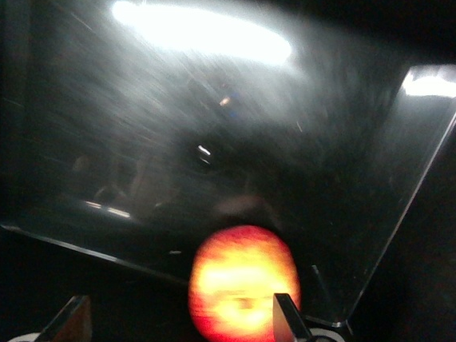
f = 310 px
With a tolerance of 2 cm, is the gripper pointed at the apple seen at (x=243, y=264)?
nope

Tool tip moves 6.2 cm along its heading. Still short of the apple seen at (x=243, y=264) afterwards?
nope

